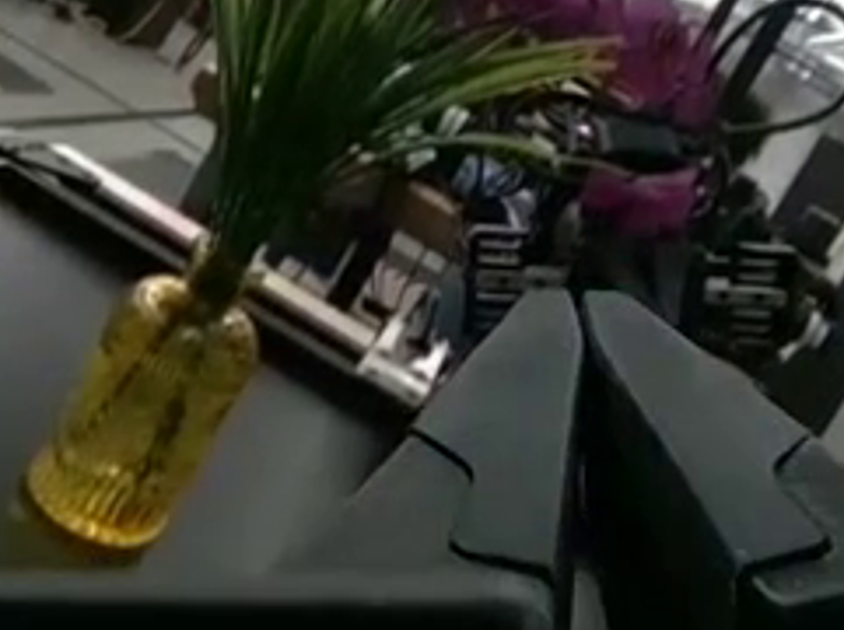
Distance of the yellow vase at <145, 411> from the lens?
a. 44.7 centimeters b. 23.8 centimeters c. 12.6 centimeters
a
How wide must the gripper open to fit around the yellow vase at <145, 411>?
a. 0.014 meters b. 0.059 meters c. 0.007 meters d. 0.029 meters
b
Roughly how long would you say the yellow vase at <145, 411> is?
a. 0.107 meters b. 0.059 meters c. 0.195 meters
a
